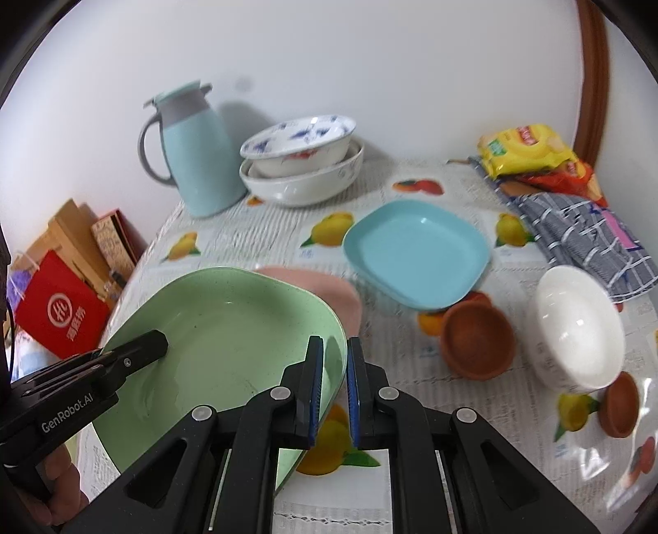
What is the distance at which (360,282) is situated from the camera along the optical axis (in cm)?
26.3

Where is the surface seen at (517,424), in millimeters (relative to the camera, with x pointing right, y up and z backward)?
(153, -121, -144)

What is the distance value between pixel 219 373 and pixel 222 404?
20 mm

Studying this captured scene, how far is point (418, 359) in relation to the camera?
0.202m

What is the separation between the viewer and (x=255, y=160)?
315 mm

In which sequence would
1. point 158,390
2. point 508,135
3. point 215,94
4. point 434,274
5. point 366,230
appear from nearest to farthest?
point 158,390, point 434,274, point 366,230, point 508,135, point 215,94

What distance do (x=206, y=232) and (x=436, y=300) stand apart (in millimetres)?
345

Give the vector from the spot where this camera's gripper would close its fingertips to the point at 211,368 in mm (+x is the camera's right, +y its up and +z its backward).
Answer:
(-77, -18, -8)

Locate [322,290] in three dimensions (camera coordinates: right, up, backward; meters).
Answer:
(-0.011, -0.009, -0.225)

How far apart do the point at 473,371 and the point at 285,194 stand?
0.974 feet

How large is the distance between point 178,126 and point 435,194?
0.415 m

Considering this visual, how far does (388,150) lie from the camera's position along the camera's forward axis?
45.1cm

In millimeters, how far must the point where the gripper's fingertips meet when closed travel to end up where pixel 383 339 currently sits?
101

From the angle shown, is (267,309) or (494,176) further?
(494,176)

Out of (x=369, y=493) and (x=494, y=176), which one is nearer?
(x=369, y=493)

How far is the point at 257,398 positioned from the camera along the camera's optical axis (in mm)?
73

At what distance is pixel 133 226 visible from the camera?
577 mm

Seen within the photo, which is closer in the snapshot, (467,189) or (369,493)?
(369,493)

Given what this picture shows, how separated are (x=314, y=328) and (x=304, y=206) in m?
0.272

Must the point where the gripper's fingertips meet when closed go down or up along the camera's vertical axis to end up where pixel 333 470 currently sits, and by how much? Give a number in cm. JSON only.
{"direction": "down", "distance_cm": 10.6}

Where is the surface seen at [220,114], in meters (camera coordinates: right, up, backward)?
(-0.224, 0.326, -0.385)

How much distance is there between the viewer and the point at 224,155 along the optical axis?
36.0 centimetres

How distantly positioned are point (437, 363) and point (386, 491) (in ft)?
0.379

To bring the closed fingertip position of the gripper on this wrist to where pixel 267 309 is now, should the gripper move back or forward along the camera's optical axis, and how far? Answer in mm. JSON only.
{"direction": "forward", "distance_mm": 26}

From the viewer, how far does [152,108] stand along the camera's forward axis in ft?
1.127

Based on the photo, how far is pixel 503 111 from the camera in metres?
0.349

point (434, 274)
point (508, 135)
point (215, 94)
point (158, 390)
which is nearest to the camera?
point (158, 390)
